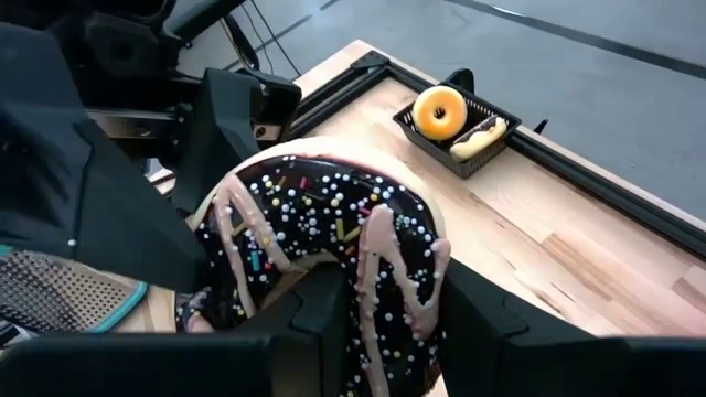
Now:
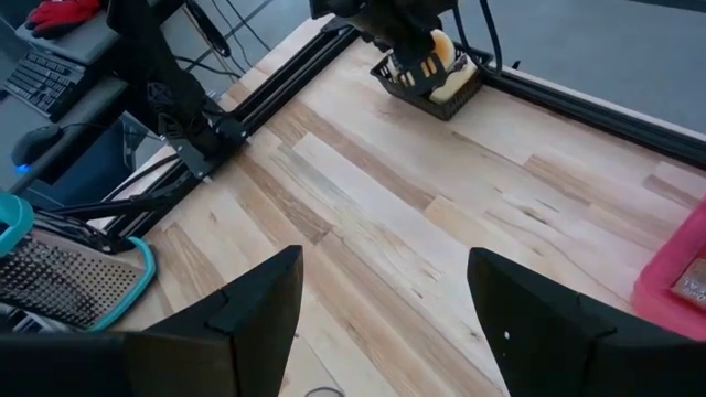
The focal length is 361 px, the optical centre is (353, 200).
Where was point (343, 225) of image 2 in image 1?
hidden
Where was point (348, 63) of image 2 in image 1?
[372, 103]
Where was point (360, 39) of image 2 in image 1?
[388, 79]
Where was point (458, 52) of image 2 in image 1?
[489, 112]
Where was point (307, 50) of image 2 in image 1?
[333, 83]
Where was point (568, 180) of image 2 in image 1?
[588, 268]
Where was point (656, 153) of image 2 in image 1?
[689, 255]
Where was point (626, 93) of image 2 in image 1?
[652, 158]
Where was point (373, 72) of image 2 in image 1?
[395, 118]
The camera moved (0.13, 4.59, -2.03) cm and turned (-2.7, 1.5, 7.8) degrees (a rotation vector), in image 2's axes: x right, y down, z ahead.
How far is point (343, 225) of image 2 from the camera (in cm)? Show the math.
Same point in image 1: hidden, so can't triangulate
Depth by eye: about 51.6 cm
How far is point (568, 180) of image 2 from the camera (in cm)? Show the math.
Same point in image 1: (588, 268)
Lens distortion: small
Corrected for the turn = (588, 268) rotated by (2.7, -1.5, -7.8) degrees = (579, 219)
Parallax in y = 219 - 180 = 39 px
Pixels from centre = 219 - 200 = 19 px
Depth = (focal length * move down - pixels from centre * move ahead) / parallax = (361 * 4.59 - 19 * (-2.03)) / 39 = (1656.99 - (-38.57)) / 39 = 1695.56 / 39 = 43.5 cm
